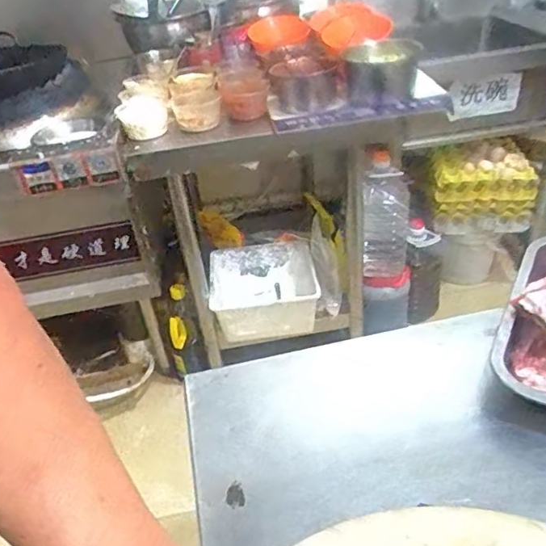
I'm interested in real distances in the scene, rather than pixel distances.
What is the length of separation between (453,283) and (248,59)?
1087mm

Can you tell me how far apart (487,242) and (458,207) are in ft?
0.643

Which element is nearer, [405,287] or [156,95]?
[156,95]

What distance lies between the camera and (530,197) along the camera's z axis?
156.5 centimetres

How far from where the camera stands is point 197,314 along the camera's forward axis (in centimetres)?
147.7

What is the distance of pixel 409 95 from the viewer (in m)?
1.234

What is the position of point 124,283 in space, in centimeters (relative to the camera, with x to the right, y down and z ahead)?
(-35.0, 2.6, 124.9)

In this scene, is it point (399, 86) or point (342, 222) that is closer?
point (399, 86)

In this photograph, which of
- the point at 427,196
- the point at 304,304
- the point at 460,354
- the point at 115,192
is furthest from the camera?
the point at 427,196

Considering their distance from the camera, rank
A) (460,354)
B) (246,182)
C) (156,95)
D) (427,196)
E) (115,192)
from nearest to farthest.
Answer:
(460,354) < (115,192) < (156,95) < (427,196) < (246,182)

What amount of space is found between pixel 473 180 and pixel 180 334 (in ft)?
3.175

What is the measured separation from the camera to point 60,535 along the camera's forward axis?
0.284 m

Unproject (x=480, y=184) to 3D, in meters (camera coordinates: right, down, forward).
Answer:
(0.615, -0.263, 1.587)

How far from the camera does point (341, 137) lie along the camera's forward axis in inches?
48.84

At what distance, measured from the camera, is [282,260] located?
1.611 metres

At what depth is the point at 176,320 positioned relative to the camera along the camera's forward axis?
4.945ft

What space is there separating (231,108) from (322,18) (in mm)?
494

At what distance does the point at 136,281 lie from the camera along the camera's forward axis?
1.255 m

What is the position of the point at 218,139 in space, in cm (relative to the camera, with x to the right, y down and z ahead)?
(-11.9, -29.2, 116.0)

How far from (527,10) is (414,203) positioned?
27.06 inches

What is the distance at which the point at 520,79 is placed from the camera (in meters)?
1.437

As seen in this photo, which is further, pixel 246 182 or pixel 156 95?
pixel 246 182

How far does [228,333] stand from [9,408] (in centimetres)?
120.6
